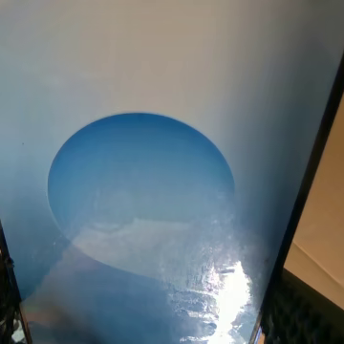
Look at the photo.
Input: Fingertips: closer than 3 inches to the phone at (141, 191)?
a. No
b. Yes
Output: b
